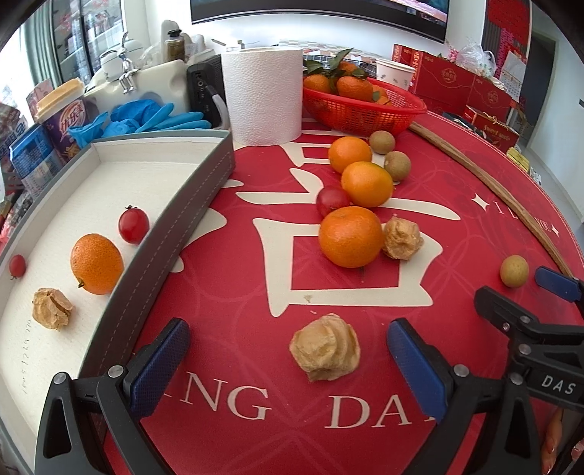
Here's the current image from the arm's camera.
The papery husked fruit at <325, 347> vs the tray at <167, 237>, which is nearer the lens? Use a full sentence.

When the papery husked fruit at <325, 347> and the tray at <167, 237> are compared by distance to the camera, the closer is the papery husked fruit.

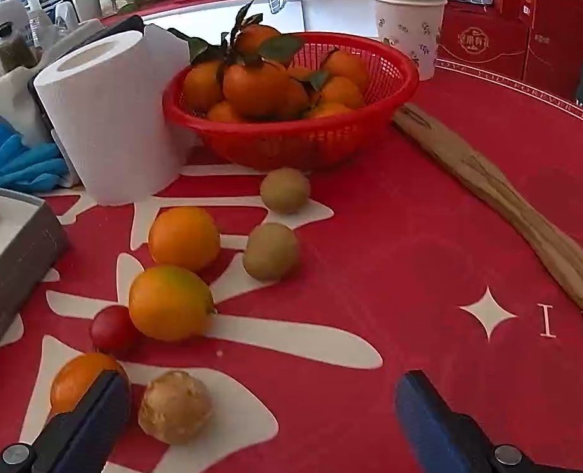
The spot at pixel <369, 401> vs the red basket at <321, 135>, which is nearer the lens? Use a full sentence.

When the spot at pixel <369, 401> and the red basket at <321, 135> are compared by distance to the camera, the closer is the spot at pixel <369, 401>.

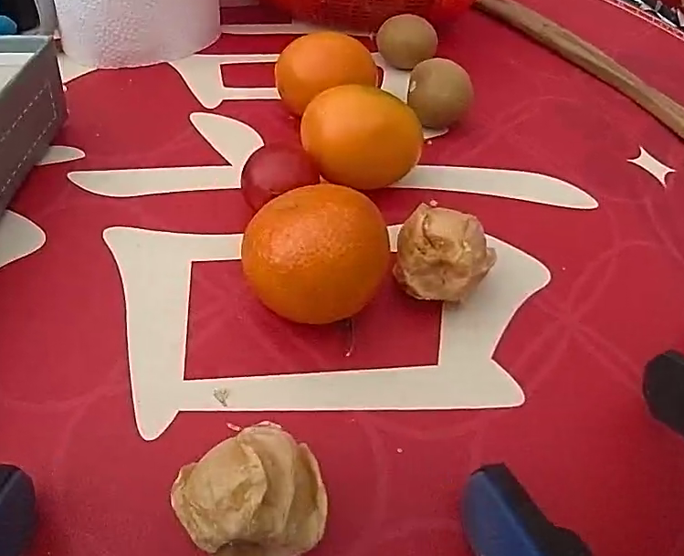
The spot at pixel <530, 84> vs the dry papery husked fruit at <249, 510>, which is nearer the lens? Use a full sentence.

When the spot at pixel <530, 84> and the dry papery husked fruit at <249, 510> are compared by distance to the camera, the closer is the dry papery husked fruit at <249, 510>.

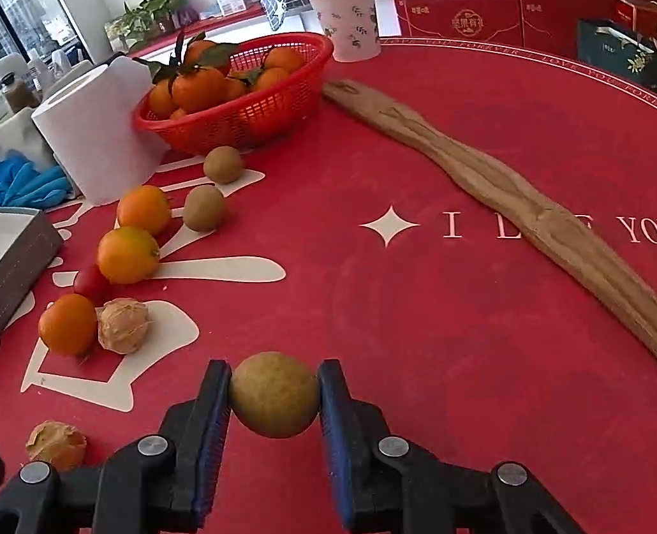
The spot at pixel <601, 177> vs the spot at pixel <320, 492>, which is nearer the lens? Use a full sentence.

When the spot at pixel <601, 177> and the spot at pixel <320, 492> are compared by distance to the camera, the closer is the spot at pixel <320, 492>.

